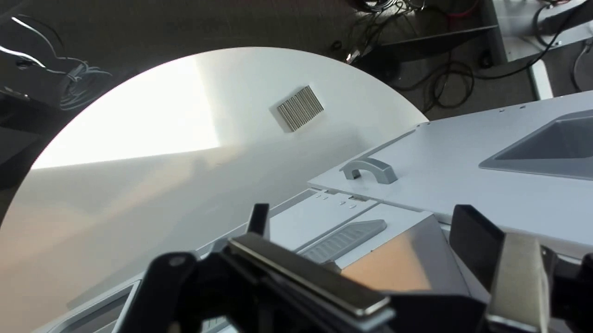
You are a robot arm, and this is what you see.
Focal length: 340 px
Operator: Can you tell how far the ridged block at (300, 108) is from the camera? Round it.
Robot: Approx. 27 in
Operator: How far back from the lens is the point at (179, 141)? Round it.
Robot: Approx. 25 in
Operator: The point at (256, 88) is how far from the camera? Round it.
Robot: Approx. 26 in
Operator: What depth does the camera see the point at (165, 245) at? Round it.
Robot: Approx. 25 in
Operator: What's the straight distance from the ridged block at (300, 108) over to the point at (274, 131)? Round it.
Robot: Approx. 3 in
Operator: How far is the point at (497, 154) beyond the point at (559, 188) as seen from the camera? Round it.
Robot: Approx. 4 in
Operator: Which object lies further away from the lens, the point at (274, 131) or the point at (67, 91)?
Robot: The point at (67, 91)
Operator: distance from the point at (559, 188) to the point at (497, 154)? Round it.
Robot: Approx. 4 in
